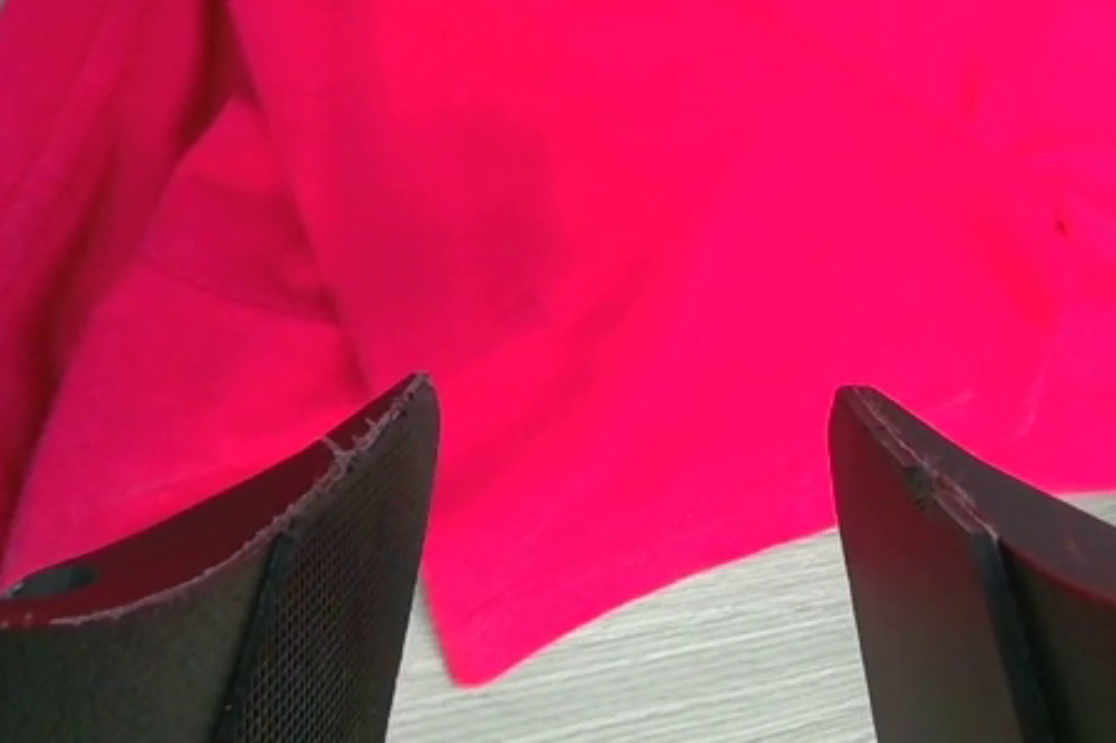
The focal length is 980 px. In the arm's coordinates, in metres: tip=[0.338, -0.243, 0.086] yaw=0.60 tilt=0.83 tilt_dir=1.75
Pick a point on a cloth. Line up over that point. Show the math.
Cloth: pixel (657, 68)
Spot straight below the gripper: (524, 334)
Gap right in the image ≈ 0.030 m
Gap up in the image ≈ 0.056 m
Image right, in the arm's axes = (cos(yaw), sin(yaw)) = (cos(0.60), sin(0.60)) = (0.825, 0.565)
Image up, in the arm's axes = (-sin(yaw), cos(yaw)) = (-0.565, 0.825)
Move = gap right × image right + gap up × image up = 0.030 × (0.825, 0.565) + 0.056 × (-0.565, 0.825) = (-0.007, 0.063) m
Target = tip + move = (0.338, -0.243) + (-0.007, 0.063) = (0.331, -0.180) m
Distance to move = √((-0.007)² + 0.063²) = 0.063 m
Lined up before moving (within 0.02 m)? 0.063 ≥ 0.02, so no
